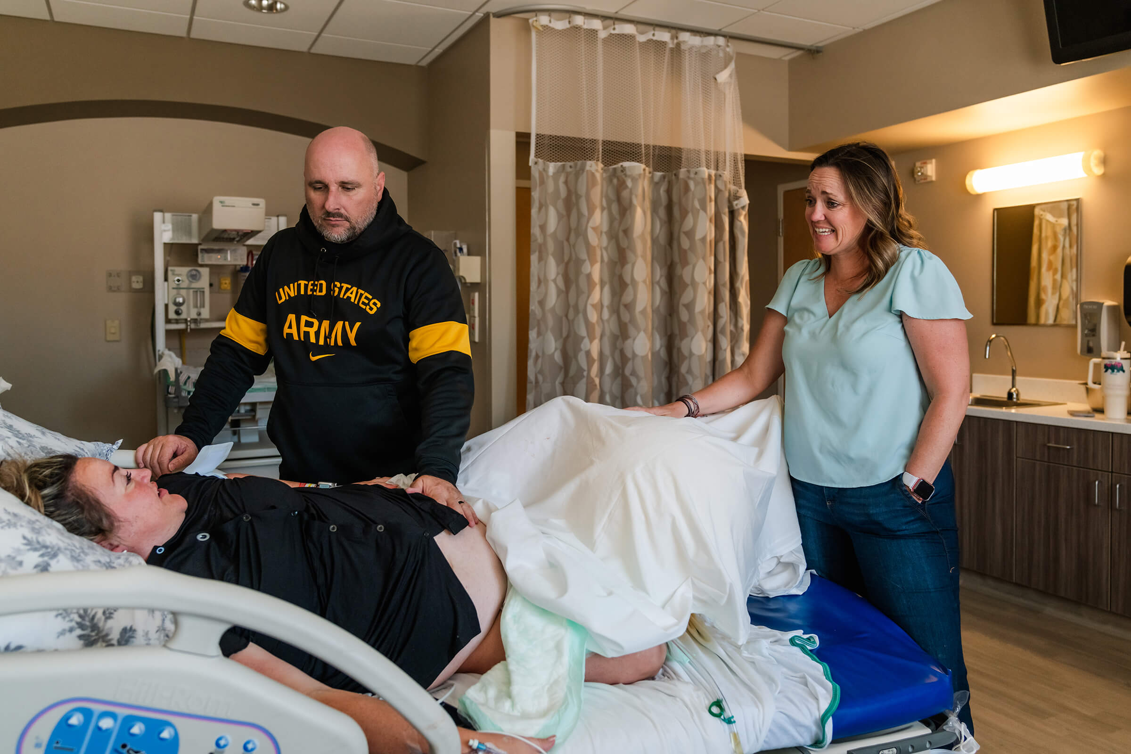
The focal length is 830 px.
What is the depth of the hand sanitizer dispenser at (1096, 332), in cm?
332.0
